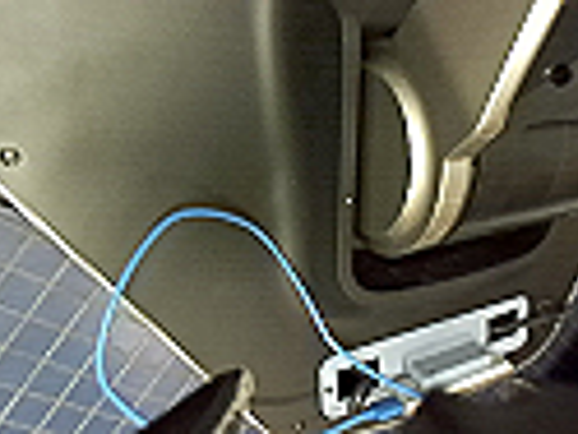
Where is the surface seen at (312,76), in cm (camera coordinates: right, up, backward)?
(1.3, 8.1, -24.2)

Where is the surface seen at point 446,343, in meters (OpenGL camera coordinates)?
(0.135, -0.110, -0.352)

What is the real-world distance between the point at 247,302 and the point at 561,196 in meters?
0.20

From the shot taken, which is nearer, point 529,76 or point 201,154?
point 529,76

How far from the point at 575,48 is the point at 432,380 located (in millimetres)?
246

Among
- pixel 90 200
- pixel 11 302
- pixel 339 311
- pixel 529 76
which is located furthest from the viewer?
pixel 11 302

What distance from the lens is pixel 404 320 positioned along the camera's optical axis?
13.09 inches

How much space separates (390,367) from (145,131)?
259 millimetres

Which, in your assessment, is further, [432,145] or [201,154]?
[201,154]

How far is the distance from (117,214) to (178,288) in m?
0.06

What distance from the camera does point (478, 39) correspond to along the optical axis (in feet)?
0.58

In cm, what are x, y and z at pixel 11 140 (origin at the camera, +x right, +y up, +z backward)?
(-13.8, 3.8, -20.9)

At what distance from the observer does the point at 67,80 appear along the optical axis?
21.5 centimetres

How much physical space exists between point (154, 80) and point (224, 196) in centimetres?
7.6

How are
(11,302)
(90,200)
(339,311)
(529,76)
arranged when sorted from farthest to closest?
(11,302) → (339,311) → (90,200) → (529,76)

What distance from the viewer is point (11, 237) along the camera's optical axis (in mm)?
507

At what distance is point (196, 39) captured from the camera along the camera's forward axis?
0.23m

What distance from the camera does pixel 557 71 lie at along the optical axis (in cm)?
18.2

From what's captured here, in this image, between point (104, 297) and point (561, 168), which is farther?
point (104, 297)

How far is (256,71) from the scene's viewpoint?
0.25m

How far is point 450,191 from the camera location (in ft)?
0.67

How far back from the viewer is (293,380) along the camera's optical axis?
1.010ft

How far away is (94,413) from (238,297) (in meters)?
0.49
